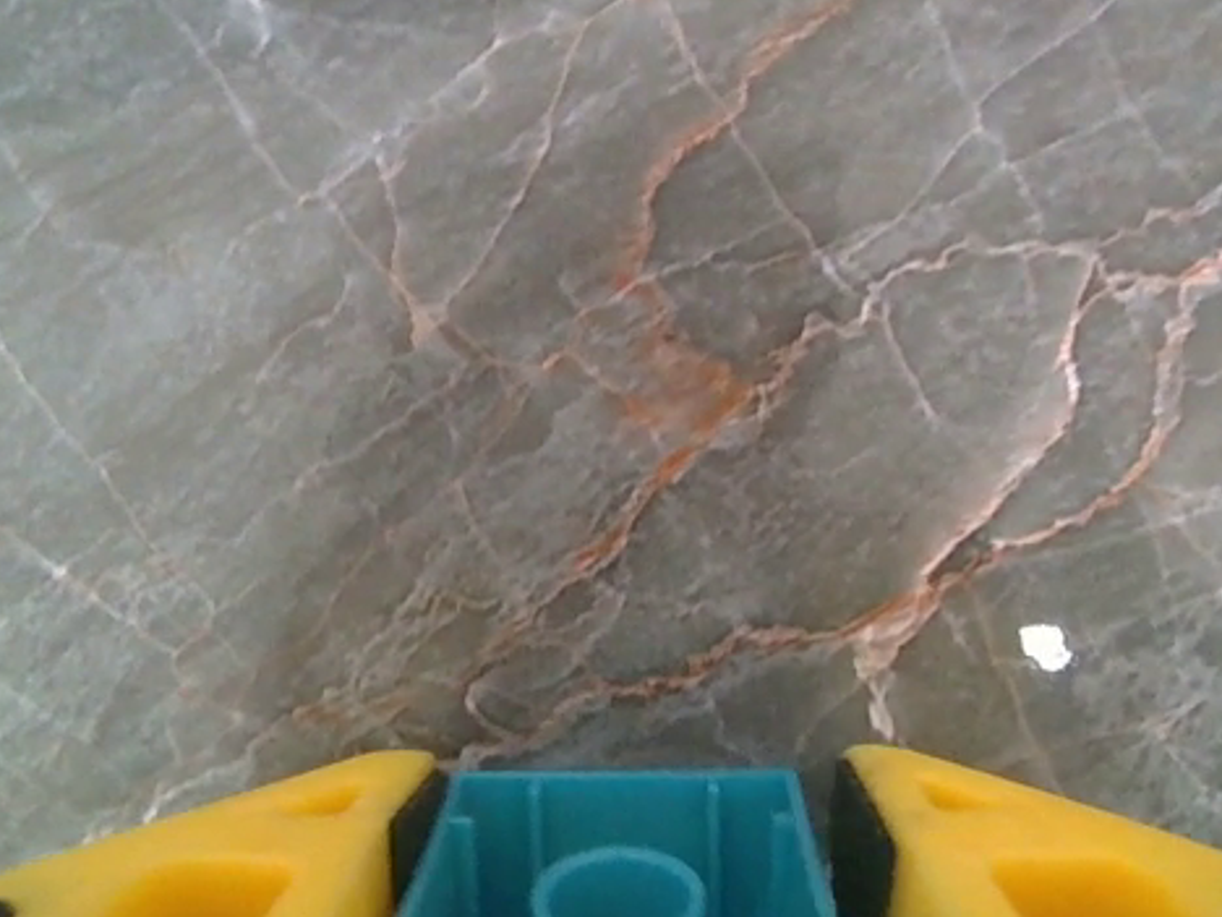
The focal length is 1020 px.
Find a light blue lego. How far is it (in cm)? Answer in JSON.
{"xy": [583, 905], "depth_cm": 7.9}
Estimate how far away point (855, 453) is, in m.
0.089
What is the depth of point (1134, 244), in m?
0.086
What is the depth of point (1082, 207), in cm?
8.5
